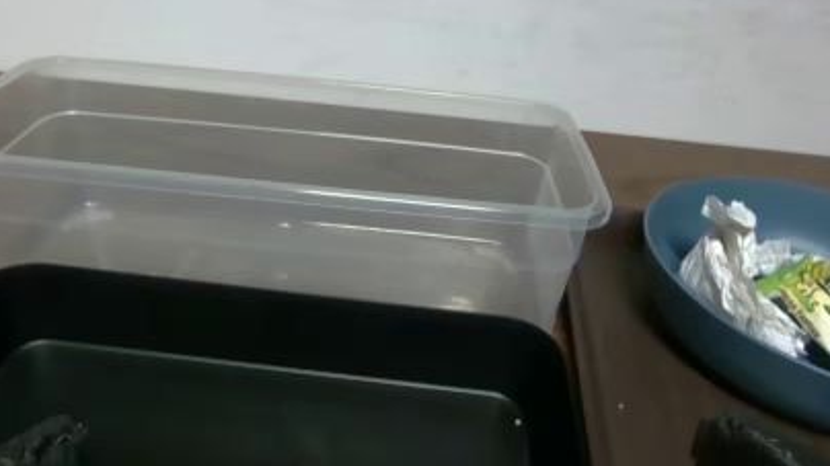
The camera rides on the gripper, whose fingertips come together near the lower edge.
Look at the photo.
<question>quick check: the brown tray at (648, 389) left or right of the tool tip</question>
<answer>right</answer>
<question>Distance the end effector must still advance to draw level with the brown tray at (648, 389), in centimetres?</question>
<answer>19.3cm</answer>
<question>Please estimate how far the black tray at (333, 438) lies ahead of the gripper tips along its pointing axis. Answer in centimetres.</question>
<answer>15.1cm</answer>
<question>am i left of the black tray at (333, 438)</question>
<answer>no</answer>
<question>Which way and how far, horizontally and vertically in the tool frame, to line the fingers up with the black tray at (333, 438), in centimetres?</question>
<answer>left 2.5cm / down 14.8cm</answer>
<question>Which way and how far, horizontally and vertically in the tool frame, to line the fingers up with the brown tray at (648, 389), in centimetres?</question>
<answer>right 13.1cm / down 15.7cm</answer>
